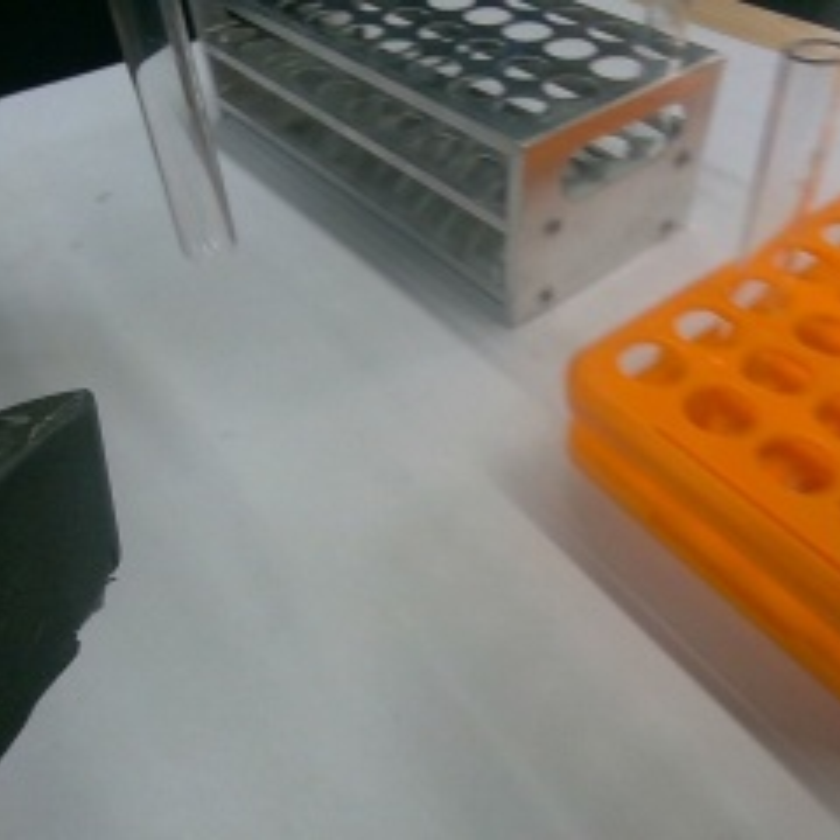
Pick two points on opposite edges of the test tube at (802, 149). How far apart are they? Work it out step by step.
Physical size ≈ 1.5 cm
Edges: (764, 141), (826, 154)
Size in the image = √((826 − 764)² + (154 − 141)²) = 63 px
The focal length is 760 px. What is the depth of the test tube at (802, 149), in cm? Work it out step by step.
Distance from the camera = focal length × physical size ÷ size in the image = 760 × 1.5 ÷ 63 = 18.1 cm
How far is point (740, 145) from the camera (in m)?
0.373
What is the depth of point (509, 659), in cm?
19.9
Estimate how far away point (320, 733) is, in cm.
18.8
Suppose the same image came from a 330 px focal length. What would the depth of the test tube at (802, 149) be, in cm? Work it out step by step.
Distance from the camera = focal length × physical size ÷ size in the image = 330 × 1.5 ÷ 63 = 7.9 cm
